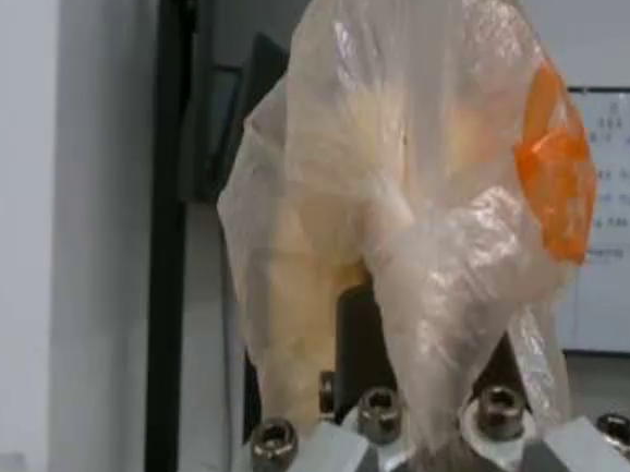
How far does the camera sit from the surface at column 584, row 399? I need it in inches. 102.1 in
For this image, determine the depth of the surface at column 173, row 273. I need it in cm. 79.8 cm
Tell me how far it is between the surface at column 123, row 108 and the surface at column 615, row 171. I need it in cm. 237.7 cm
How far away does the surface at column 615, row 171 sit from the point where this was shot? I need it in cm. 245.9 cm
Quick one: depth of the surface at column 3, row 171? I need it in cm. 71.7 cm
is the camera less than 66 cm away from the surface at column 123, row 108 No
